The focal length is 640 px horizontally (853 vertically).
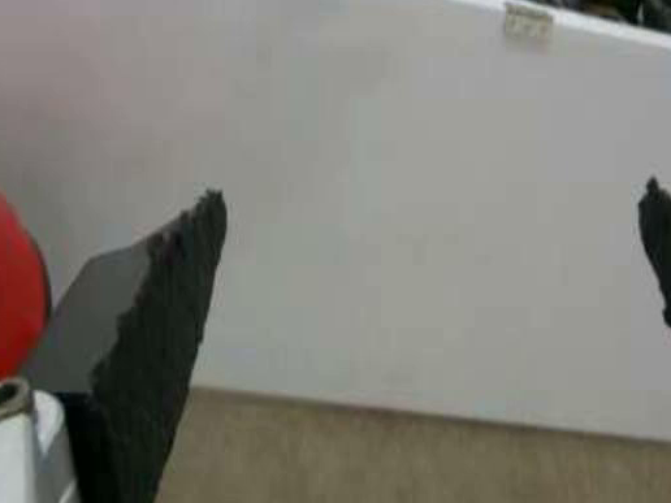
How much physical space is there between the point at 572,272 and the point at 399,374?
0.716ft

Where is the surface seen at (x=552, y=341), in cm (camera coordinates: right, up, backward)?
(25.1, -7.8, -72.0)

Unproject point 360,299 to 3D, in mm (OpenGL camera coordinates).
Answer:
(29, -39, -698)

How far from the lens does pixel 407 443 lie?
2.572 ft

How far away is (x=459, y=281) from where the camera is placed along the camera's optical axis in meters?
0.683

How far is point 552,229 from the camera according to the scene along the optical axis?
65.0 cm

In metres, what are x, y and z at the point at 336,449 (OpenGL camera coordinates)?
(0.002, -0.177, -0.764)

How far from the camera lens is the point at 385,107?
592 millimetres

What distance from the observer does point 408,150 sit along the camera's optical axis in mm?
612

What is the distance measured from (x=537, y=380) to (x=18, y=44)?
60.6 cm

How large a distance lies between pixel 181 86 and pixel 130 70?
0.045m

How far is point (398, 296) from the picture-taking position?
2.281 ft

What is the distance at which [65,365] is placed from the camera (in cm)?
9.0

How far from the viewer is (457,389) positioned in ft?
2.485

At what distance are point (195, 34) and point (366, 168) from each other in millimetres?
183

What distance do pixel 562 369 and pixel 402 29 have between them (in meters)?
0.379

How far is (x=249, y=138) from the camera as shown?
0.612 meters

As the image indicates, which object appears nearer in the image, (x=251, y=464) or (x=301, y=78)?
(x=301, y=78)

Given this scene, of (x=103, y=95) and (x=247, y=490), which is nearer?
(x=103, y=95)

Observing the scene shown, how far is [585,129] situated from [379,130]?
20.0cm
